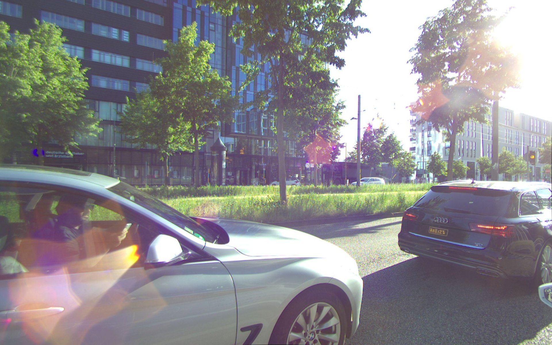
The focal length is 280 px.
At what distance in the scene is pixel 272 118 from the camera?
923 centimetres

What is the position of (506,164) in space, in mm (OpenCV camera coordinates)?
(54529, -2285, 67492)

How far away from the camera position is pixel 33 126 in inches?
922

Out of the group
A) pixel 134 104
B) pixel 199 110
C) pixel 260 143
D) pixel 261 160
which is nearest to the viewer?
pixel 199 110

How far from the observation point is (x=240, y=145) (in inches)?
2106

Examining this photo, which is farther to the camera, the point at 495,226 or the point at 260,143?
the point at 260,143

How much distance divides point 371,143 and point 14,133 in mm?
39851

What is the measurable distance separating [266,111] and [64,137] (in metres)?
24.5

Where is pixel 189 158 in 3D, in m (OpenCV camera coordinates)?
(-13.61, -2.33, 43.24)

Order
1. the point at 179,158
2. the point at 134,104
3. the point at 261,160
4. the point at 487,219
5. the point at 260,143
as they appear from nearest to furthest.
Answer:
the point at 487,219
the point at 134,104
the point at 179,158
the point at 261,160
the point at 260,143

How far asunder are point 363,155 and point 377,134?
3.95 meters

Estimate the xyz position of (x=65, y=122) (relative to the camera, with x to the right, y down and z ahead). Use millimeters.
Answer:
(-17637, -4170, 23530)

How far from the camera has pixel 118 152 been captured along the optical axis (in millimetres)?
38666

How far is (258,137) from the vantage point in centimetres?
5225

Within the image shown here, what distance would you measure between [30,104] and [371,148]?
3803 centimetres

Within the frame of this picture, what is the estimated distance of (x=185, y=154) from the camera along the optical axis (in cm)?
4343

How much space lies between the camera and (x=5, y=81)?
1383 cm

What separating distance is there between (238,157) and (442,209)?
5289cm

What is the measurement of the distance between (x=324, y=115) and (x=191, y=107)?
416 inches

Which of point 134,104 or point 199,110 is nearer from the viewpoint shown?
point 199,110

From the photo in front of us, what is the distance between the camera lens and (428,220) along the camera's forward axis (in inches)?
173

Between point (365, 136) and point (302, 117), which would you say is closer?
point (302, 117)

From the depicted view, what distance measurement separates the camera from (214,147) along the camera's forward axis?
29.2 m
